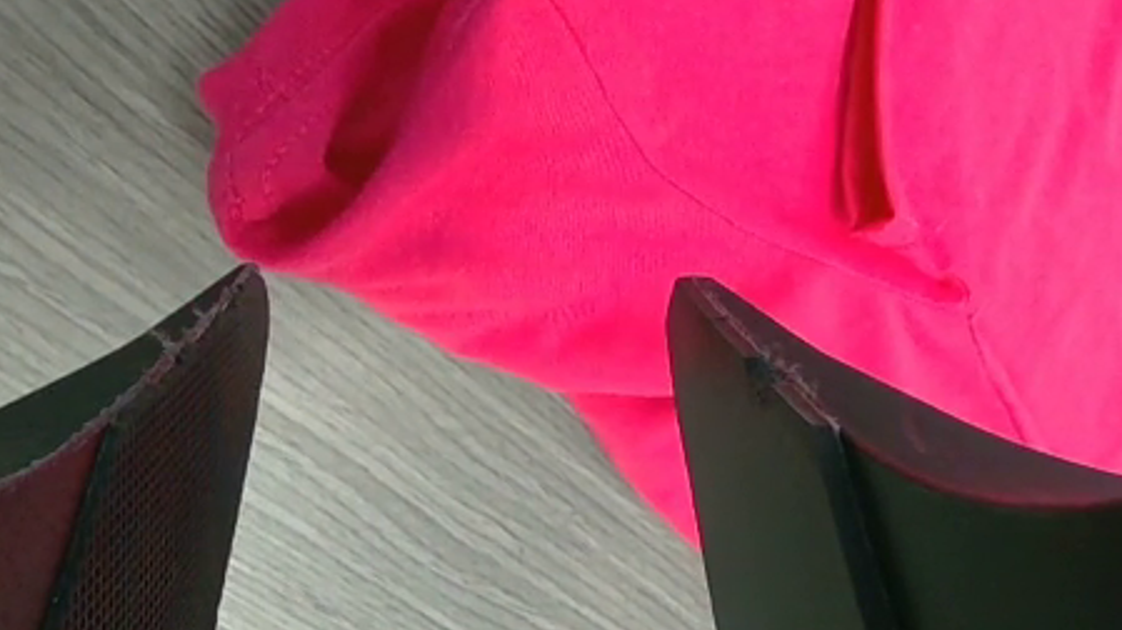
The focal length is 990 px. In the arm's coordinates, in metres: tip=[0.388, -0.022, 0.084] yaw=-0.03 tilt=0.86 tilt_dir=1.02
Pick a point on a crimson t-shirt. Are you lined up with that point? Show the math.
Crimson t-shirt: at (853, 21)
Going straight down, the gripper lands at: (376, 249)
Error right in the image ≈ 0.146 m
Error up in the image ≈ 0.041 m
Image right, in the arm's axes = (cos(yaw), sin(yaw)) = (cos(-0.03), sin(-0.03)) = (1.000, -0.030)
Image up, in the arm's axes = (-sin(yaw), cos(yaw)) = (0.030, 1.000)
Move = error right · image right + error up · image up = 0.146 · (1.000, -0.030) + 0.041 · (0.030, 1.000) = (0.147, 0.037) m
Target = tip + move = (0.388, -0.022) + (0.147, 0.037) = (0.535, 0.015) m
Length of the move = √(0.147² + 0.037²) = 0.152 m
Lined up (within 0.02 m)? 0.152 ≥ 0.02, so no
